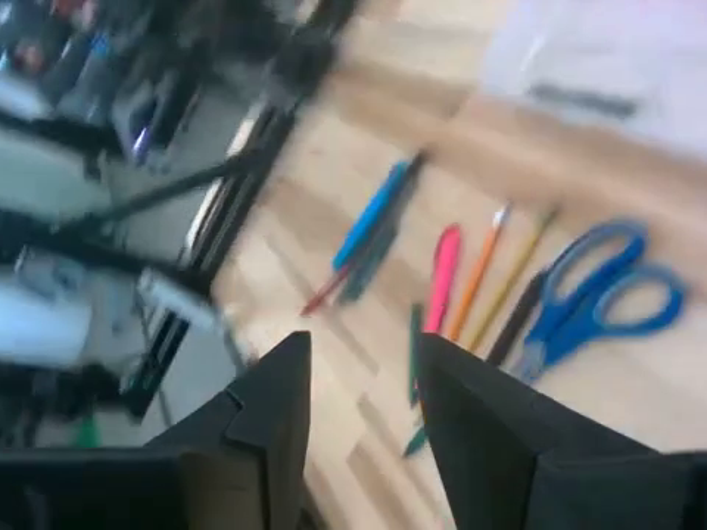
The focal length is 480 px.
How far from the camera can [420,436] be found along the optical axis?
1.262ft

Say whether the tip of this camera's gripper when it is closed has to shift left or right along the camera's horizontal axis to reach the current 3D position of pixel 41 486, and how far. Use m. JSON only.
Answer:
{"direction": "left", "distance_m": 0.026}

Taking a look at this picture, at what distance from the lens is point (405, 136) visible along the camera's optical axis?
500 mm

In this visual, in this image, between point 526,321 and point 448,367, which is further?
point 526,321

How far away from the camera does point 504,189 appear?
394 millimetres

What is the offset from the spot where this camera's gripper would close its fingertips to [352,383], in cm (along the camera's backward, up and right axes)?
(-35.0, -9.5, -0.4)

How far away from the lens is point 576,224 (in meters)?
0.342

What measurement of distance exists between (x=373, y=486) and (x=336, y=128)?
413mm

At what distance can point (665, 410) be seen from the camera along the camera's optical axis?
0.903 feet

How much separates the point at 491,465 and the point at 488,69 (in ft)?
1.430

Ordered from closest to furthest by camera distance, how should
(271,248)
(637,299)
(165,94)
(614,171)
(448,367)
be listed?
(448,367) → (637,299) → (614,171) → (271,248) → (165,94)

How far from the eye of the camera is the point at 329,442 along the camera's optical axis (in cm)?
45.9

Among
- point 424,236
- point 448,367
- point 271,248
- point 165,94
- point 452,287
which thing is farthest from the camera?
point 165,94

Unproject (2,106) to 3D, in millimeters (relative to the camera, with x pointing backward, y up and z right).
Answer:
(-3713, 1310, -2901)

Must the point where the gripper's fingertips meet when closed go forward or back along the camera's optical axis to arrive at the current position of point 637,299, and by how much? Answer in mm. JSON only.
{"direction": "forward", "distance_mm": 191}

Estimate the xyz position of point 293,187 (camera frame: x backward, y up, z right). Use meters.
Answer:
(-0.641, 0.104, -0.081)

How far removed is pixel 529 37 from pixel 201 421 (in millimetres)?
446

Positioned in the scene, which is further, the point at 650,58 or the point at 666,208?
the point at 650,58

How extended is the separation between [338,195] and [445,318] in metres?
0.225

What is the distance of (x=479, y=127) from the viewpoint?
1.418 feet

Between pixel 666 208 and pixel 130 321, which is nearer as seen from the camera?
pixel 666 208

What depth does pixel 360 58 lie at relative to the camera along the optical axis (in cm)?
60.7

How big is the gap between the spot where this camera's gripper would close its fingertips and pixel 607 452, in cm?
5.8

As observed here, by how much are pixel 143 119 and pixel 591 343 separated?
108.6 cm

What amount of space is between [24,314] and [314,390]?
4336 millimetres

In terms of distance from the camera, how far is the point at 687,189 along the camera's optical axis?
299 mm

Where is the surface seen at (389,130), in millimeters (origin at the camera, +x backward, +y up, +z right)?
(-524, 146, 38)
